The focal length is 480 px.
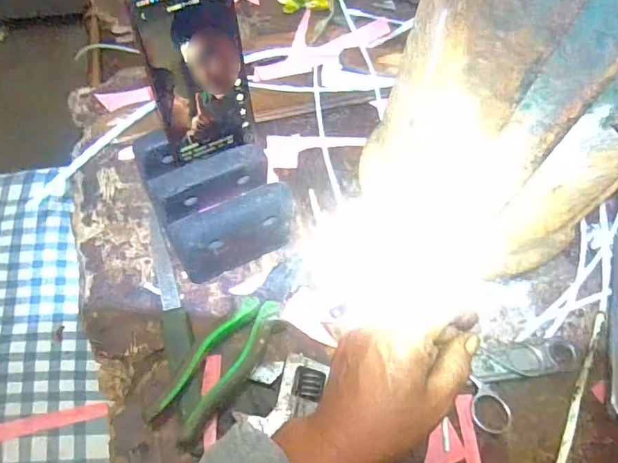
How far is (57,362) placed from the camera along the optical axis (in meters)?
0.566

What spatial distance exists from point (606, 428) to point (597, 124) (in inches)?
9.89

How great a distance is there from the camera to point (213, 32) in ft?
1.205

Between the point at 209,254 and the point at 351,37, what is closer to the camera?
the point at 209,254

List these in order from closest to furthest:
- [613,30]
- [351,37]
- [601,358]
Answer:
[613,30], [601,358], [351,37]

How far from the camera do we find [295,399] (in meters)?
0.377

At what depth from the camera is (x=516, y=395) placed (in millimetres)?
418

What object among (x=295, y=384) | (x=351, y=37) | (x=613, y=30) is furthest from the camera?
(x=351, y=37)

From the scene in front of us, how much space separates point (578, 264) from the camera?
0.475 m

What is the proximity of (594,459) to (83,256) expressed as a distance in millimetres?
461

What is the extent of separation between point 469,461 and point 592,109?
26.7 cm

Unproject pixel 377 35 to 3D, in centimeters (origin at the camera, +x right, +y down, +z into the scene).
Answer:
(7.5, -21.9, 56.4)

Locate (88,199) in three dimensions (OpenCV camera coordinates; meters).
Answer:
(-0.218, -0.032, 0.462)

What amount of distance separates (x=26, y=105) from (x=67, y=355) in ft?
3.736

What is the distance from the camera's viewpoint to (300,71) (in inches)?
22.37

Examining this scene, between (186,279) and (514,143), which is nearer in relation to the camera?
(514,143)

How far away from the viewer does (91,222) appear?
448mm

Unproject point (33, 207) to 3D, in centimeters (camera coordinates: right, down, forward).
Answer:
(-38.6, -3.4, 64.7)

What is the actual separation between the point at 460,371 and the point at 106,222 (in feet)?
1.103

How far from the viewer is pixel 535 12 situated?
268mm

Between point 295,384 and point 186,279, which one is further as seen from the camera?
point 186,279

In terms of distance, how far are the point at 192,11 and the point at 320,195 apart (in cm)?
21.1

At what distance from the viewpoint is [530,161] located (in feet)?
1.104
